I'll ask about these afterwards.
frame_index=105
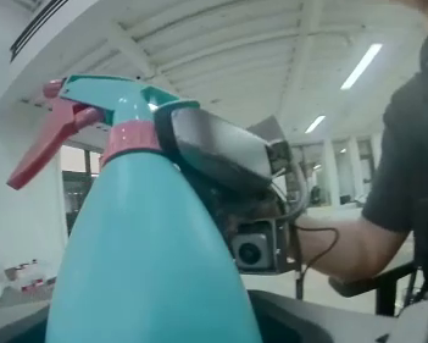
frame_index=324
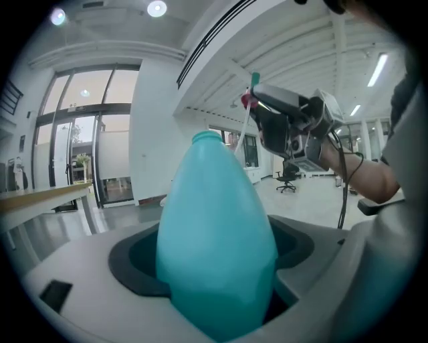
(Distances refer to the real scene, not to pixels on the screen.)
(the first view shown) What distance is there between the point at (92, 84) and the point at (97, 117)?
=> Roughly 3.4 centimetres in a straight line.
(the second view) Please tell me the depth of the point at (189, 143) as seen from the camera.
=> The camera is 278.6 centimetres from the point at (189, 143).
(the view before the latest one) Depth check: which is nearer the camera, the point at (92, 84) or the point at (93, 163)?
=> The point at (92, 84) is closer.
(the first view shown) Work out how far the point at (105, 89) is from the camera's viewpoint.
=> 11.8 centimetres from the camera.
